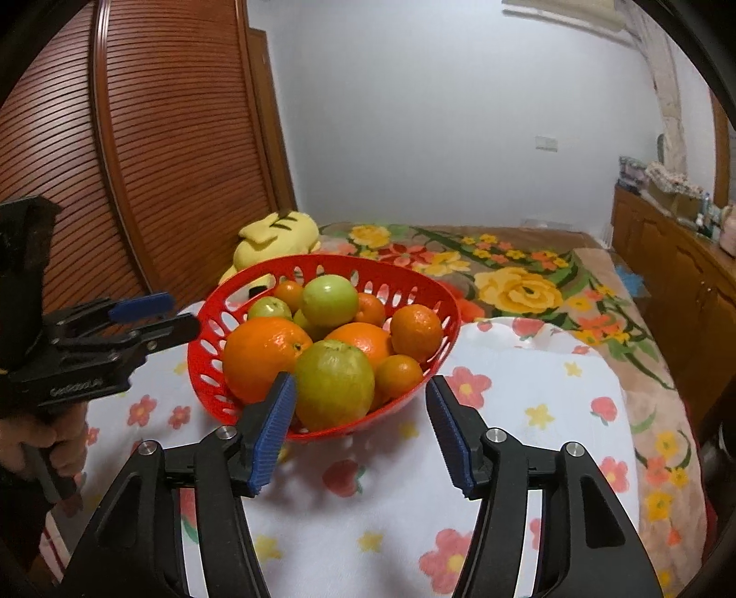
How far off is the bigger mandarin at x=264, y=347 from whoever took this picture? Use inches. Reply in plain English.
Seen from the camera, the bigger mandarin at x=264, y=347 lies at a depth of 7.8 inches.

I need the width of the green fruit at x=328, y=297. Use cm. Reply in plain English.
The true width of the green fruit at x=328, y=297 is 5.1 centimetres.

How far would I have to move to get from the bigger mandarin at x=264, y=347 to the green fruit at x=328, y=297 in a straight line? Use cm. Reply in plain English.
The Euclidean distance from the bigger mandarin at x=264, y=347 to the green fruit at x=328, y=297 measures 7.3 centimetres.

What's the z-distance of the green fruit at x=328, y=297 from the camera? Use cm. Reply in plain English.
Seen from the camera, the green fruit at x=328, y=297 lies at a depth of 24.4 centimetres.

